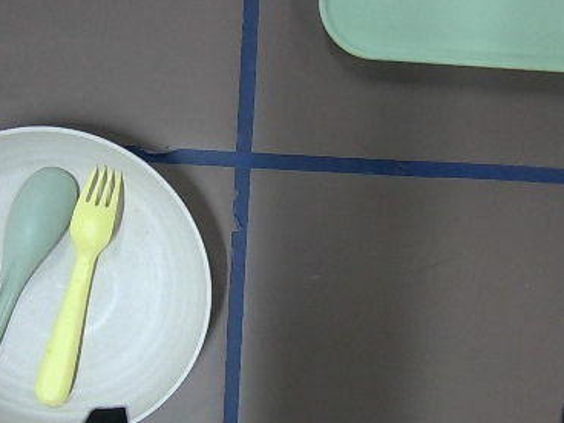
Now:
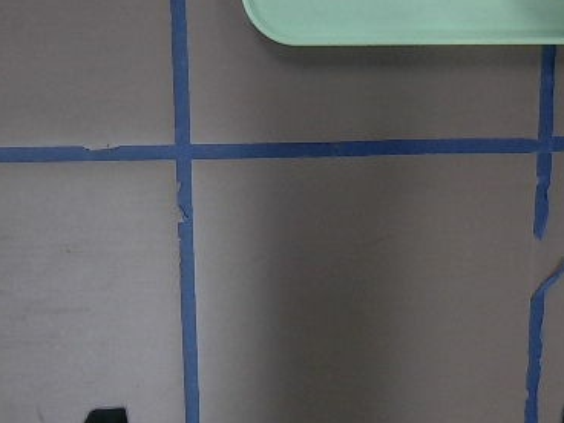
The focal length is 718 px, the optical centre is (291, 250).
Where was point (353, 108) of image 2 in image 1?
[421, 127]
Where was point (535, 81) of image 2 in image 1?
out of view
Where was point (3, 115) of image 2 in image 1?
[61, 108]
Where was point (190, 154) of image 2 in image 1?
[251, 162]
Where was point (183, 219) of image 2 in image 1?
[237, 229]
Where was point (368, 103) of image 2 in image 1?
[437, 123]
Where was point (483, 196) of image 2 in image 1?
[547, 227]
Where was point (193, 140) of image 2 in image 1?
[255, 148]
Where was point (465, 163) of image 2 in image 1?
[531, 191]
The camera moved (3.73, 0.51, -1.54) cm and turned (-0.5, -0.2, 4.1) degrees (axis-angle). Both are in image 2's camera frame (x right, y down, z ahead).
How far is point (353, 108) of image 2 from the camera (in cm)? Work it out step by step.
Match in image 1: (421, 127)
Lens distortion: small
With the camera's turn undone = (421, 127) rotated by (0.5, 0.2, -4.1) degrees = (414, 111)
Shift in x = 414 − 353 = 61 px
Pixels from centre = 414 − 291 = 123 px
Depth = (focal length × move right − pixels from centre × move ahead) ÷ shift = (718 × 3.73 − 123 × (-1.54)) ÷ 61 = (2678.14 − (-189.42)) ÷ 61 = 2867.56 ÷ 61 = 47.0 cm
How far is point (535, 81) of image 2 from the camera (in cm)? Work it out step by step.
Match in image 1: out of view, so can't triangulate
Estimated depth ≈ 46.5 cm
